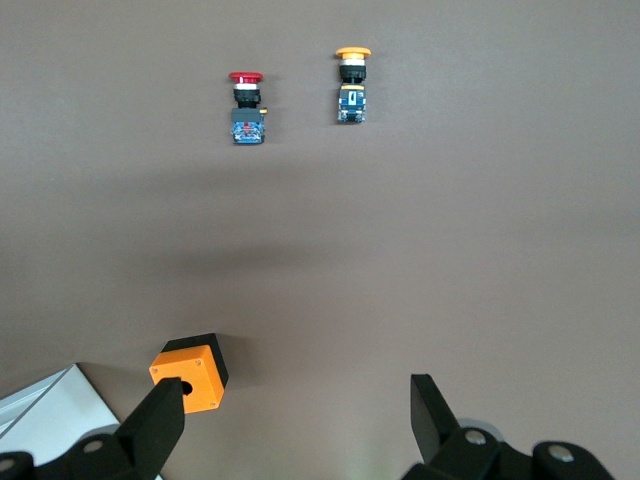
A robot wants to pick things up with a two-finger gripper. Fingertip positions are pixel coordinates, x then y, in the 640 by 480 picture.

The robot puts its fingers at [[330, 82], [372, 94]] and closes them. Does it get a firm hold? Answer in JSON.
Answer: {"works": true}

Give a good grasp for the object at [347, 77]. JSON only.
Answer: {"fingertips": [[330, 86], [372, 87]]}

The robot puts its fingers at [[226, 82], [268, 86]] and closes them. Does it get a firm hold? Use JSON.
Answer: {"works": true}

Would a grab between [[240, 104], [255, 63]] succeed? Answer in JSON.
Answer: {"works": false, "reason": "finger_hits_object"}

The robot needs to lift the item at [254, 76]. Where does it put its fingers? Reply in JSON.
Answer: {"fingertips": [[225, 109], [276, 109]]}

